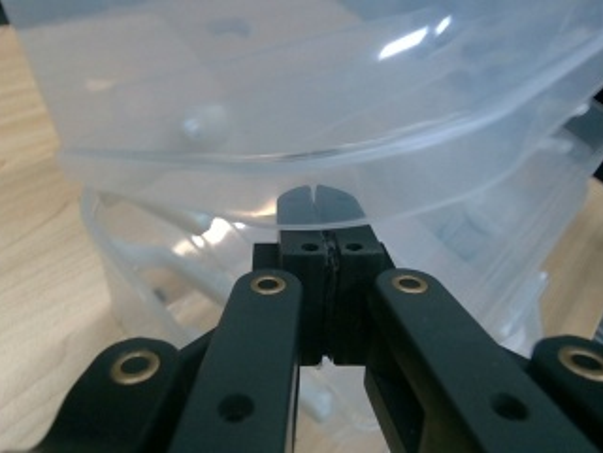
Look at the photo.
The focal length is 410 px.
<question>Of the spot at <545, 353> and the spot at <509, 223>, which is a longer way from the camera?</question>
<answer>The spot at <509, 223></answer>
<question>How far away from the viewer does the spot at <157, 221> sit in centimeters? Roughly is fine.</question>
<answer>30 centimetres</answer>
<question>Next: the spot at <581, 248> or the spot at <172, 321>, which is closer to the camera?</question>
<answer>The spot at <172, 321></answer>
<question>camera to the spot at <387, 391> distance pls
Measure in centimeters. Roughly is fine.</question>
<answer>8 centimetres</answer>
<question>Report the depth value at the spot at <10, 204>. Measure in centimeters. Roughly is fine.</question>
<answer>29 centimetres</answer>
<question>If I drew a straight line from the spot at <157, 221> to the spot at <172, 321>, how long would it be in centimeters? Roughly is fine.</question>
<answer>8 centimetres</answer>
